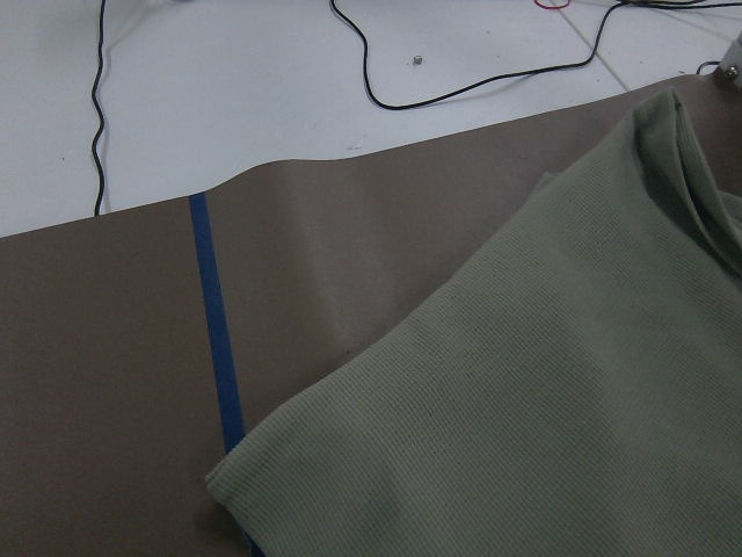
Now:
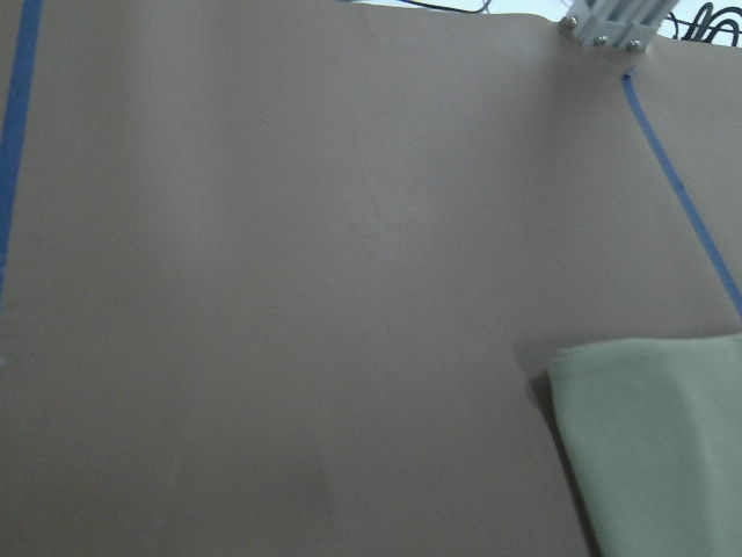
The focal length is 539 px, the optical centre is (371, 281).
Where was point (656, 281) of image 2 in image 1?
out of view
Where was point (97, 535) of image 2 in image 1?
out of view
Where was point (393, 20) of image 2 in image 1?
[537, 134]
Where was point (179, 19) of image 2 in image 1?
[335, 206]
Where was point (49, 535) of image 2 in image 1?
out of view
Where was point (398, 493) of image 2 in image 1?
out of view
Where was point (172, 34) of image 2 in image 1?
[334, 225]
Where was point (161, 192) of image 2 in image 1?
[378, 411]
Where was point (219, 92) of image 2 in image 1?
[397, 277]
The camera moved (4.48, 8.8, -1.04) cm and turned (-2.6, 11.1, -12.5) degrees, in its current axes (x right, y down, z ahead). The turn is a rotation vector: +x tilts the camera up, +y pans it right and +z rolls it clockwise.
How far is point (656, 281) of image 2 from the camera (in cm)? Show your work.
Match in image 1: out of view, so can't triangulate
Estimated depth: about 32.0 cm
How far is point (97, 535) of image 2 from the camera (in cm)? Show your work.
Match in image 1: out of view, so can't triangulate
Estimated depth: about 19.1 cm
